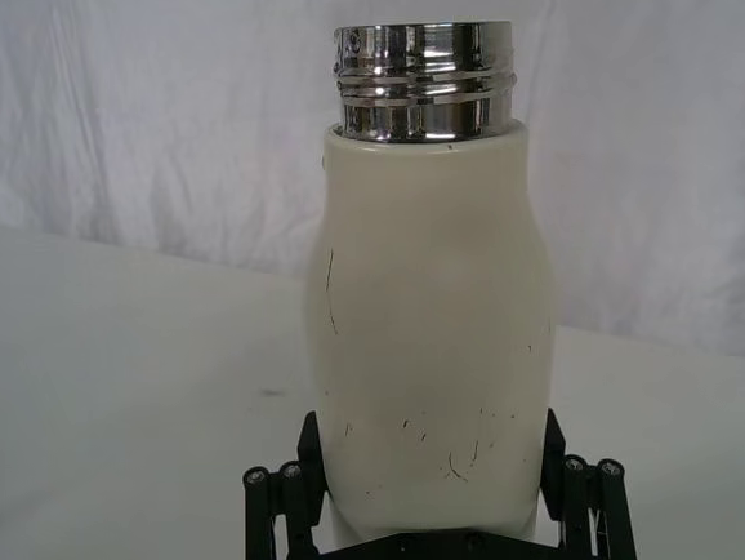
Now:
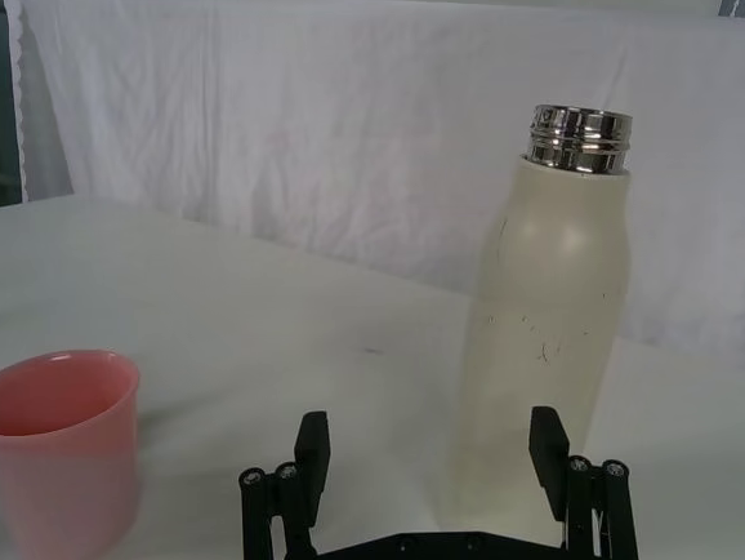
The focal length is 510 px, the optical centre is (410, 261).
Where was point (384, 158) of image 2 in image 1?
[290, 140]
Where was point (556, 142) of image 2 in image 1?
[379, 92]
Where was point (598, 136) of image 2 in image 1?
[452, 66]
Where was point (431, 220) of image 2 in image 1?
hidden
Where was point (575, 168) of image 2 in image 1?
[423, 136]
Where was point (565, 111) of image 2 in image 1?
[381, 28]
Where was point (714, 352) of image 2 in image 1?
[697, 332]
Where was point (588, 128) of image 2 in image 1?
[430, 53]
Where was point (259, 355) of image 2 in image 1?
[124, 416]
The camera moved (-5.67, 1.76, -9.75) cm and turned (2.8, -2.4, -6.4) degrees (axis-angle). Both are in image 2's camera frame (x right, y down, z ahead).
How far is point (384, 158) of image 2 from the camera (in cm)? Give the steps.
Same point in image 1: (290, 140)
Lens distortion: small
Without the rotation = (290, 140) rotated by (-2.8, 2.4, 6.4) degrees = (326, 156)
Shift in x = 326 - 384 = -58 px
Pixels from centre = 326 - 410 = -84 px
Depth = (focal length * move right - pixels from centre * move ahead) / shift = (510 * (-5.67) - (-84) * (-9.75)) / (-58) = (-2891.7 - 819) / (-58) = -3710.7 / (-58) = 64.0 cm
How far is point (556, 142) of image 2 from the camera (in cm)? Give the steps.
Same point in image 1: (379, 92)
Lens distortion: small
Without the rotation = (379, 92) rotated by (-2.8, 2.4, 6.4) degrees = (418, 118)
Shift in x = 418 - 556 = -138 px
Pixels from centre = 418 - 410 = 8 px
Depth = (focal length * move right - pixels from centre * move ahead) / shift = (510 * (-5.67) - 8 * (-9.75)) / (-138) = (-2891.7 - (-78)) / (-138) = -2813.7 / (-138) = 20.4 cm
